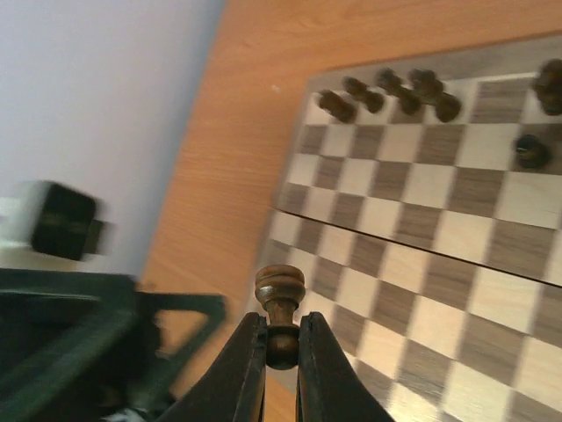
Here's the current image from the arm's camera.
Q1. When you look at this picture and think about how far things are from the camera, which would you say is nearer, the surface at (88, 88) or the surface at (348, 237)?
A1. the surface at (348, 237)

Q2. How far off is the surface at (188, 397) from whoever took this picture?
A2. 0.053 m

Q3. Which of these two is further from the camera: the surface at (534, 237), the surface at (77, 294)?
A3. the surface at (534, 237)

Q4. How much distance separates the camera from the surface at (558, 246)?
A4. 0.178 m

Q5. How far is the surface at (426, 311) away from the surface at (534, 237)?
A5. 0.075 m

